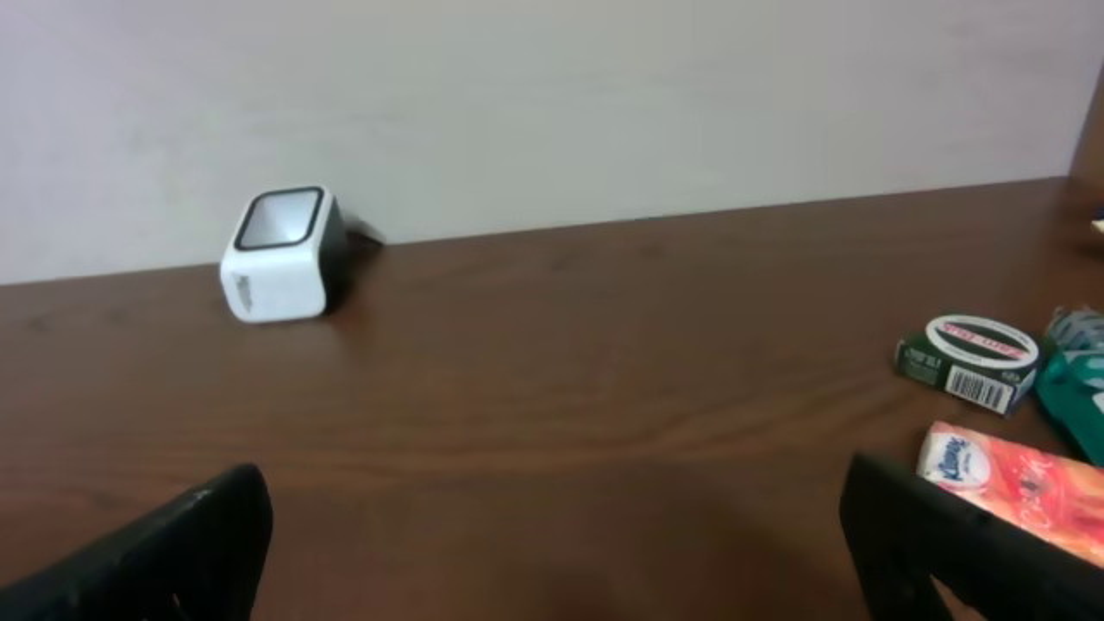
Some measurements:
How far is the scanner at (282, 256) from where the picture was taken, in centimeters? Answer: 45.9 cm
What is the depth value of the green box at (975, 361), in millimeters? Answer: 327 mm
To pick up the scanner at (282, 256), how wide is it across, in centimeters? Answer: 11.1 cm
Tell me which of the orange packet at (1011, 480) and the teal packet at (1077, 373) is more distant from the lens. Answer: the teal packet
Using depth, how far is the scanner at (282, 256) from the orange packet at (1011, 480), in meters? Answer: 0.494 m
